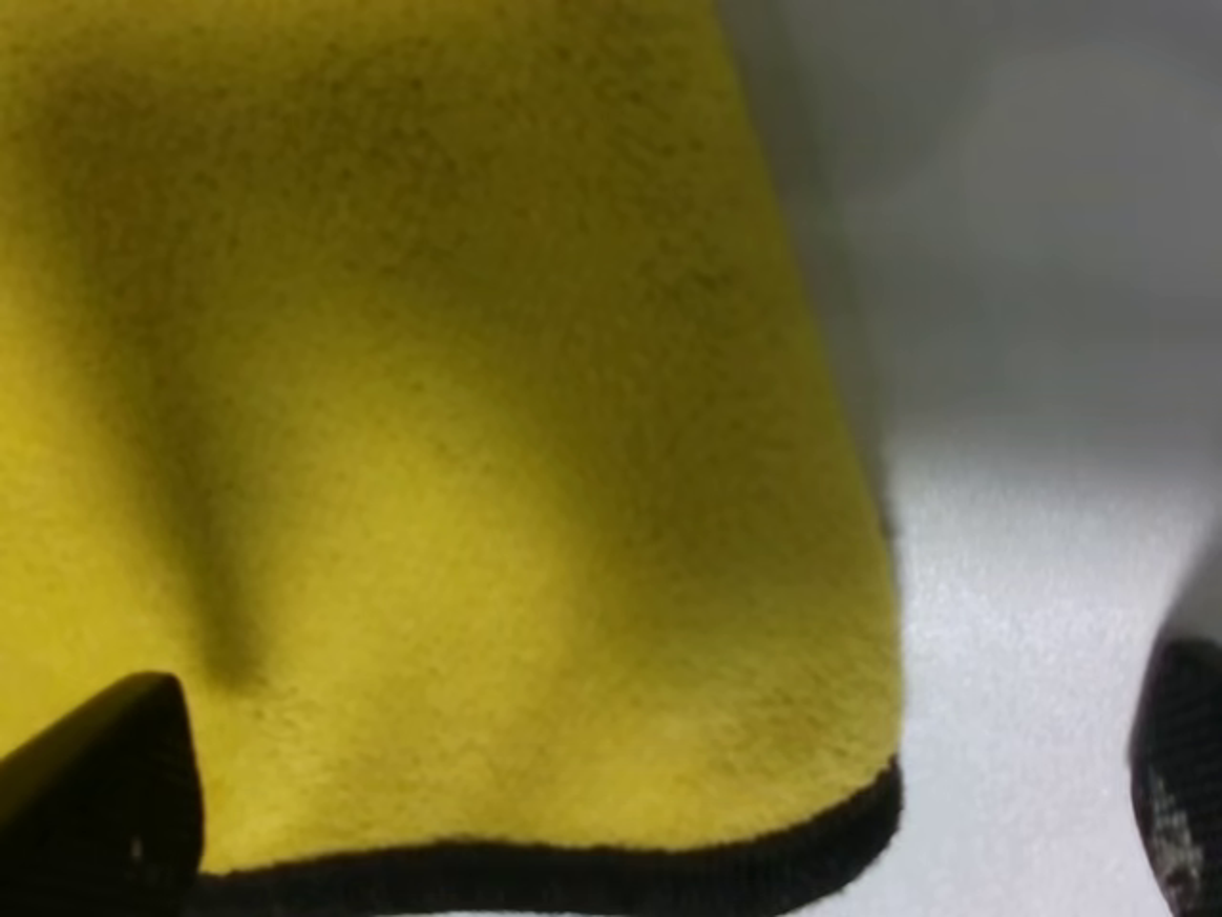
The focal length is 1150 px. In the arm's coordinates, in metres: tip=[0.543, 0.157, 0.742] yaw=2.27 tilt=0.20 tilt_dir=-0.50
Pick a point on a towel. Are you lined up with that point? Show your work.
Towel: at (422, 430)
Going straight down, the gripper lands at: (665, 697)
Offset right in the picture ≈ -0.027 m
Offset up in the picture ≈ 0.030 m
Picture right, in the arm's axes = (cos(yaw), sin(yaw)) = (cos(2.27), sin(2.27)) = (-0.644, 0.765)
Picture up, in the arm's axes = (-sin(yaw), cos(yaw)) = (-0.765, -0.644)
Move = offset right × picture right + offset up × picture up = -0.027 × (-0.644, 0.765) + 0.030 × (-0.765, -0.644) = (-0.006, -0.040) m
New position = tip + move = (0.543, 0.157) + (-0.006, -0.040) = (0.537, 0.117) m
Distance to move = √((-0.006)² + (-0.040)²) = 0.040 m
Lined up (within 0.02 m)? 0.040 ≥ 0.02, so no
